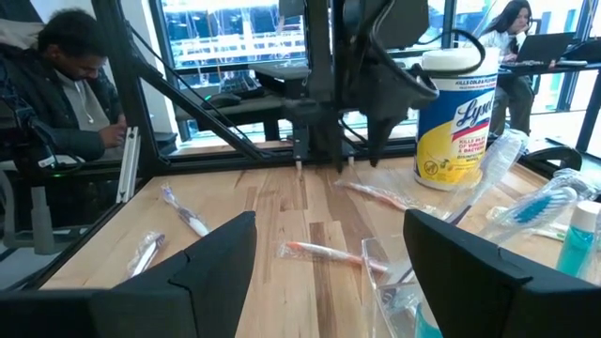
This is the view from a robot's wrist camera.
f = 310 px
- Going 2 centimetres along the direction the fingers point: short of the toothbrush seen at (535, 211) still? Format: JSON
- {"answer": true}
- Camera frame question: should the TCP go up or down to point at the white cap seen at (577, 223)? Format: JSON
- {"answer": "down"}
- How much left-right adjustment before the fingers are lined up with the toothbrush seen at (535, 211), in cm? Format: JSON Positive means left.
- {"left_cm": -11.3}
- Along the approach axis only, how far from the fingertips to the white cap seen at (577, 223), in cm? Format: JSON
- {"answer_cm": 14.3}
- How far must the arm move sideways so the gripper is aligned with the white cap seen at (577, 223), in cm? Format: JSON Count left as positive.
- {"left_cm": -23.4}
